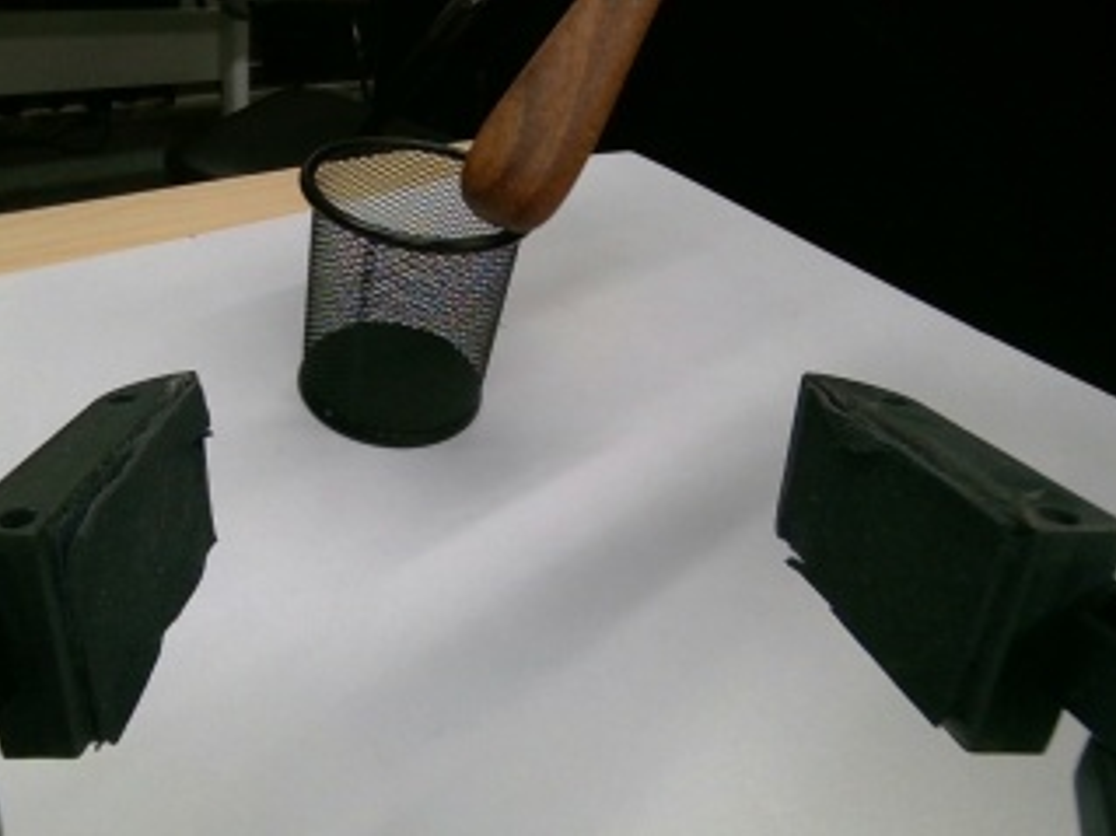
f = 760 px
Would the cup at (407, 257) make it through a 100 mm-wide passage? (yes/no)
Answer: Yes
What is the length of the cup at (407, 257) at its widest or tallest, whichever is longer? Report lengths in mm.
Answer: 128
